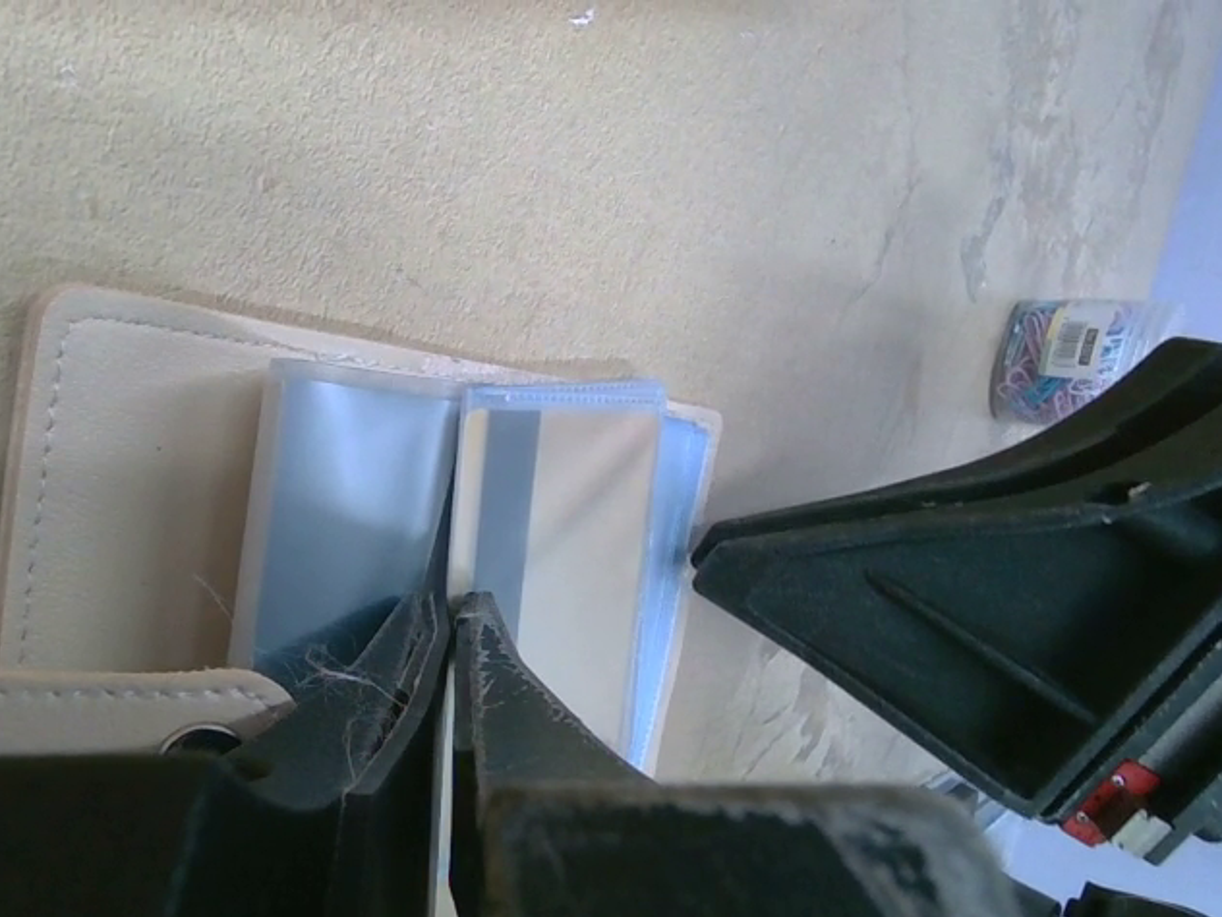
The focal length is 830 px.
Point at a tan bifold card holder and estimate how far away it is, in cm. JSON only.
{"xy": [87, 681], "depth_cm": 9.8}
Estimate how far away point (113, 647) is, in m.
0.11
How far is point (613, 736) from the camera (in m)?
0.19
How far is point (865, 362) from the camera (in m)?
0.27
